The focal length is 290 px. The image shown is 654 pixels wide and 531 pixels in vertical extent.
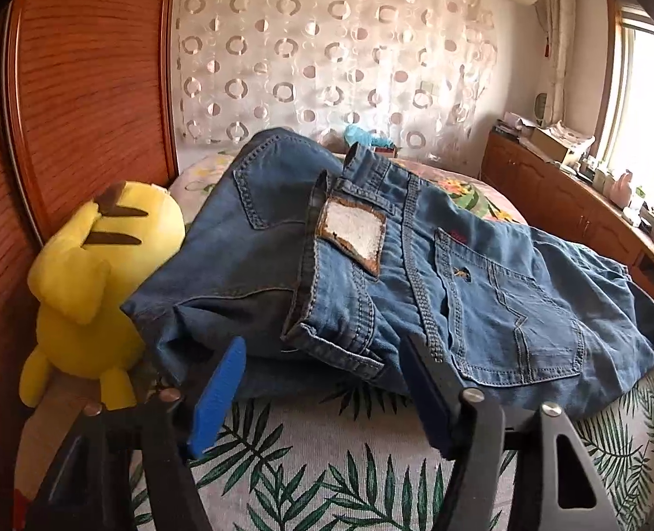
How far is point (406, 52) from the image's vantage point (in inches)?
56.44

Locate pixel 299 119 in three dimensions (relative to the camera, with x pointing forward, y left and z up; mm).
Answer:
(1712, 178, 956)

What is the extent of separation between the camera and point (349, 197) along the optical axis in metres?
0.230

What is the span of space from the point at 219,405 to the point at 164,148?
1094 mm

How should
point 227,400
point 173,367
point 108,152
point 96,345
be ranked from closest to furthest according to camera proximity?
point 227,400 < point 173,367 < point 96,345 < point 108,152

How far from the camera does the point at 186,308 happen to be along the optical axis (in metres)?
0.140

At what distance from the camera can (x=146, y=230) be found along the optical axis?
15.98 inches

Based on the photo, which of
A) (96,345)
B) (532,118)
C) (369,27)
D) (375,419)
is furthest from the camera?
(532,118)

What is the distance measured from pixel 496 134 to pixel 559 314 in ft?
6.839

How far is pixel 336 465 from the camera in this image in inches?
5.29

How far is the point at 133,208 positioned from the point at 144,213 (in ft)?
0.080

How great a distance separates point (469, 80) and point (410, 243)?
79.86 inches

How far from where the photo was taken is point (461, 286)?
21.9 centimetres

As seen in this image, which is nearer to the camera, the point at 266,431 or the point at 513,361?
the point at 266,431

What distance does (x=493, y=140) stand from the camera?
174.2 centimetres

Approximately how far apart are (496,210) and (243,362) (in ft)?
4.111

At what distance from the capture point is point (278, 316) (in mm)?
152

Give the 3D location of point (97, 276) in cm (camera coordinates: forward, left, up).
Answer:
(28.1, 29.2, -1.3)

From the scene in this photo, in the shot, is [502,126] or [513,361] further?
[502,126]

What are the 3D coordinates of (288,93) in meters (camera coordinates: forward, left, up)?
(1.595, 0.240, 1.099)

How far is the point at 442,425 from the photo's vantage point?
67mm

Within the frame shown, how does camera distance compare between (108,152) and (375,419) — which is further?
(108,152)

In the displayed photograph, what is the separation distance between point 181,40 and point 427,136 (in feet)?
5.937
